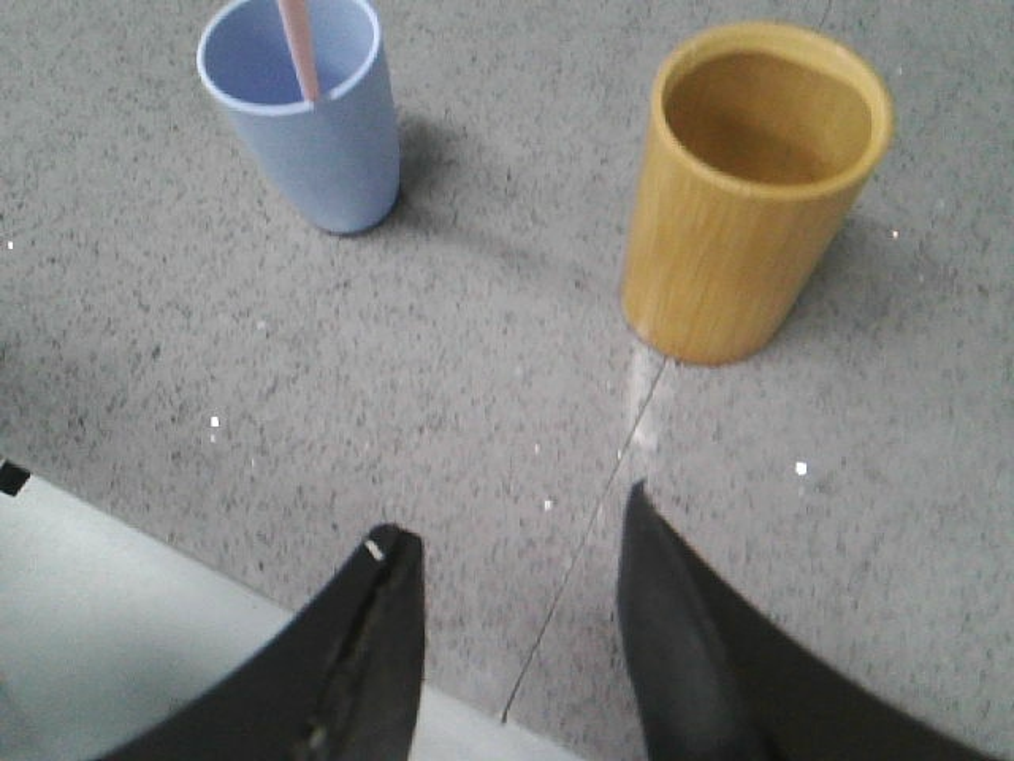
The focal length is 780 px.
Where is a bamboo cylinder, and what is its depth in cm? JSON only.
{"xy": [753, 189], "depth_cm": 25.6}
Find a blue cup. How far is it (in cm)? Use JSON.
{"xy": [304, 119], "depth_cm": 32.0}
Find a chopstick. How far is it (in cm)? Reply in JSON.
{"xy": [297, 45], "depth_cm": 25.9}
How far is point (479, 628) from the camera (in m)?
0.325
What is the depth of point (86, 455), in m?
0.370
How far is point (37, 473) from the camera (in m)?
0.367
